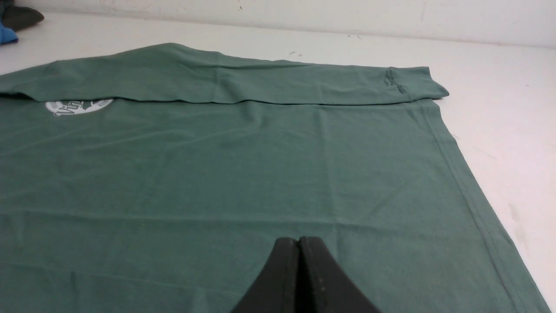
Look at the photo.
**Is the separation between point 82,123 and the camera under 19 cm? Write 1 for yes and 0 for no.**
0

**Estimate the camera's range to point 26,287. I need it in cm.**
27.1

**Estimate the camera's range to point 221,22. I need it in cm.**
78.1

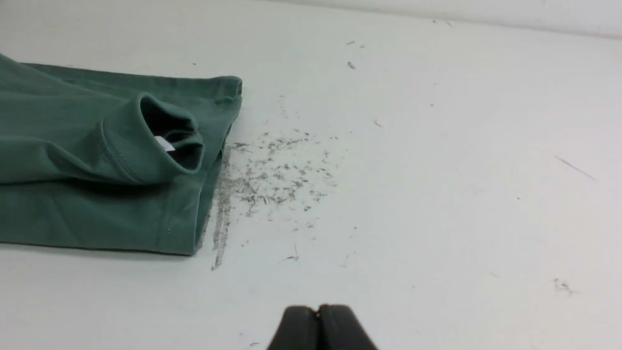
**Is the separation between point 540,286 and the camera under 16 cm? Write 1 for yes and 0 for no.**
0

**Estimate the camera's range to point 556,196. I need it in cm.**
42.5

**Estimate the camera's range to point 0,91. I need it in cm.**
42.9

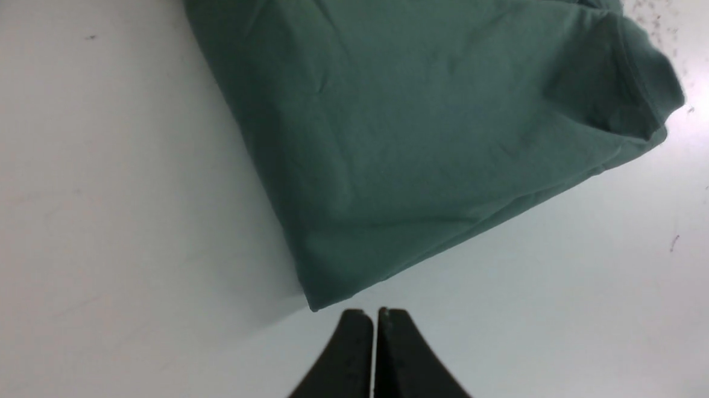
**Is the separation between point 380,120 and the camera under 70 cm? Write 1 for yes and 0 for no.**
1

**Estimate the camera's range to point 44,133. I need it in cm.**
34.8

**Estimate the camera's range to point 322,326. I need it in cm.**
38.1

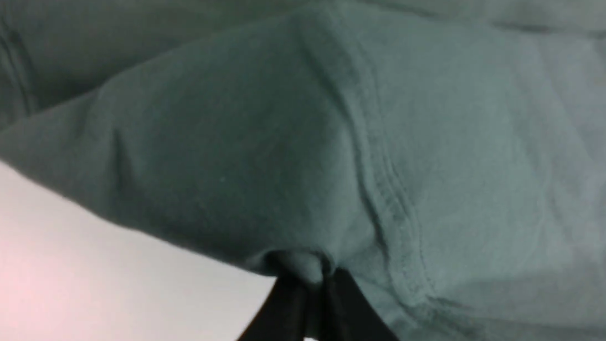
**Is the separation between point 231,275 and the camera under 10 cm? Write 1 for yes and 0 for no.**
0

**Estimate the camera's range to point 73,270. I need it in cm.**
21.2

**Estimate the camera's range to point 114,8. I need it in cm.**
17.7

